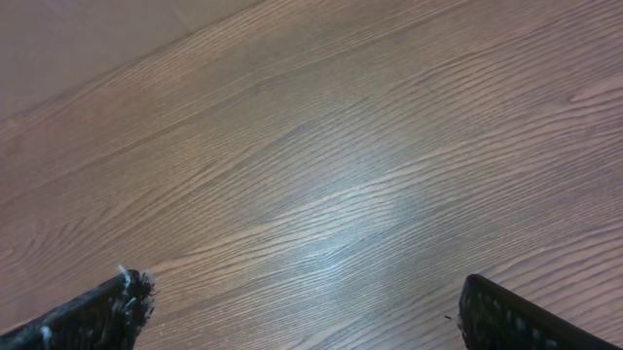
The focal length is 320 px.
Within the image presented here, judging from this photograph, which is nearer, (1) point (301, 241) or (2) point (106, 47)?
(1) point (301, 241)

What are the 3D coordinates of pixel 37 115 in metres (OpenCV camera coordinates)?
(-0.513, -0.111, 0.591)

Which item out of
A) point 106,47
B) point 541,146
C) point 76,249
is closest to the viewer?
point 541,146

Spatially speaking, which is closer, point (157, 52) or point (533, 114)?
point (533, 114)

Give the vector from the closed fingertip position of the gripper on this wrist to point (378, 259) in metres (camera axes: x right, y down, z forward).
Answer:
(0.093, 0.079, 0.326)

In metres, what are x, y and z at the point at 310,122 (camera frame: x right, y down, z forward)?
(0.002, -0.078, 0.489)

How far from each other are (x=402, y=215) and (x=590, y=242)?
224 mm

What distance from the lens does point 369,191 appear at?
1.464 ft

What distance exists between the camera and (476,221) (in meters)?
0.411

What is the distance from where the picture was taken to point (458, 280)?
0.397 metres

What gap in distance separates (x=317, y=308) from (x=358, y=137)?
0.809 feet

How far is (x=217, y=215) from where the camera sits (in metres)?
0.477

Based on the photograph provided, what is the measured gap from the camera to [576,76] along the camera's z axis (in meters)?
0.436

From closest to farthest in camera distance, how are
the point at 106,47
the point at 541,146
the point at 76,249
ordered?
the point at 541,146 < the point at 76,249 < the point at 106,47

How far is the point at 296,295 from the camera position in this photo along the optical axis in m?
0.427

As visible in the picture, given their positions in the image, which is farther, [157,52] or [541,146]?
[157,52]

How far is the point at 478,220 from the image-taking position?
1.349 ft

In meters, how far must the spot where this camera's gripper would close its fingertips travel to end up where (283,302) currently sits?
0.363

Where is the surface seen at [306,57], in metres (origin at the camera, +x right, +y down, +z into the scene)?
(-0.004, -0.192, 0.521)

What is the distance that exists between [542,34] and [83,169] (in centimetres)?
76.5

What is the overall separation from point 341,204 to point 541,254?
10.12 inches

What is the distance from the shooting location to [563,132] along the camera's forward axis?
420mm

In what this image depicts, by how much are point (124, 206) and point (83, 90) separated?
254mm

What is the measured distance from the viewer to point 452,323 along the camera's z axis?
38.7cm

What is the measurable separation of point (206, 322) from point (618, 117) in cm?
61.9

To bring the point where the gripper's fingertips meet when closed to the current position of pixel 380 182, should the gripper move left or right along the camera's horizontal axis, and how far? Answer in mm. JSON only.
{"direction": "right", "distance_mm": 101}

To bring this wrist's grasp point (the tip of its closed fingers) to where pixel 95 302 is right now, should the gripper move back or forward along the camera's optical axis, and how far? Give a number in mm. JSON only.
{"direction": "back", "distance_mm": 23}
